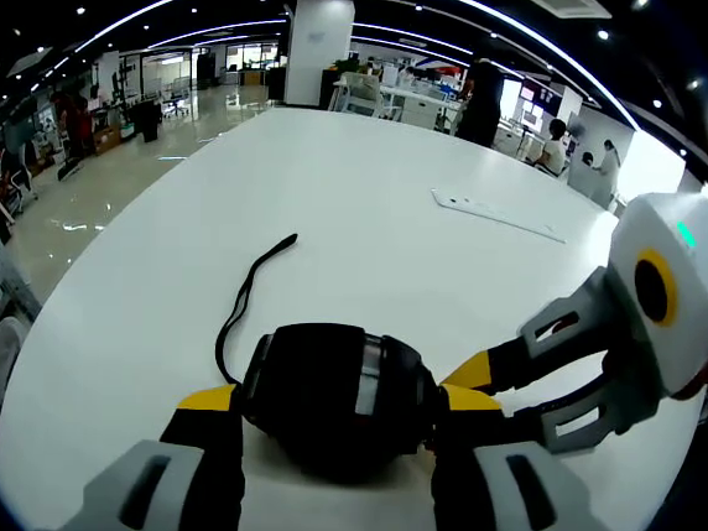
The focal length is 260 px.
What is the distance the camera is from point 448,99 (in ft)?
11.127

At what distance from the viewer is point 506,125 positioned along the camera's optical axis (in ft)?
8.793

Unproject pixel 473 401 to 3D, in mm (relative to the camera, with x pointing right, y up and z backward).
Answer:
(45, -50, -80)

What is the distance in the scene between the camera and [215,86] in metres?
4.103

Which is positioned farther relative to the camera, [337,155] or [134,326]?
[337,155]

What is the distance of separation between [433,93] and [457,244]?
15.391ft

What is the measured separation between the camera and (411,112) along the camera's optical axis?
8.337 ft

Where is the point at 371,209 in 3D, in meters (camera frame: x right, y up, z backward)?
(0.022, 0.069, -0.319)

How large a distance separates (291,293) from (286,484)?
0.143 meters

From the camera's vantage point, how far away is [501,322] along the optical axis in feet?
0.711

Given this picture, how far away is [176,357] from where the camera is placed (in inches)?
5.69

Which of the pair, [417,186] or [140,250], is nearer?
[140,250]

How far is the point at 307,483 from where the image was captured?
10.7 centimetres

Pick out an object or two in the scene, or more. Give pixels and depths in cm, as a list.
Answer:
- white table (374, 181): 38.5 cm
- tape measure (323, 371): 8.2 cm

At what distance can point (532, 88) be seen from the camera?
7.282 ft

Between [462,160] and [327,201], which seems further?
[462,160]

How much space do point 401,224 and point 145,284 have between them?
0.283m

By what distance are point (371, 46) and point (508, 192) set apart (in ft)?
19.803
